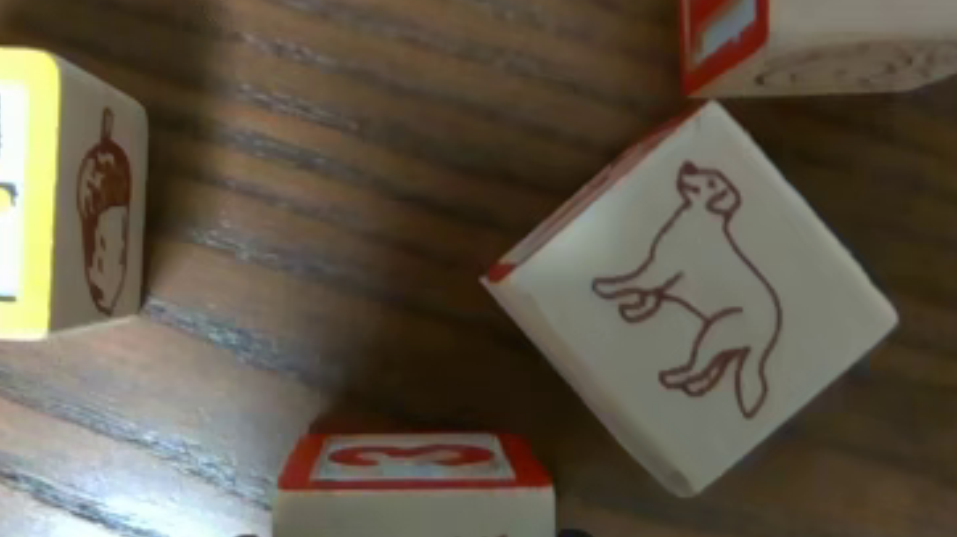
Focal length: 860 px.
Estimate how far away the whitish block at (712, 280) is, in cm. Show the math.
Real size: about 3.0 cm
Endpoints: (581, 393), (804, 203)
Size in the image = sqrt((804 - 581)^2 + (393 - 203)^2) = 293 px
Distance = focal length * real size / size in the image = 860 * 3.0 / 293 = 8.8 cm
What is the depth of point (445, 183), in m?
0.117
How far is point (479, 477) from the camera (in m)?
0.092
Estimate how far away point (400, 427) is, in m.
0.118
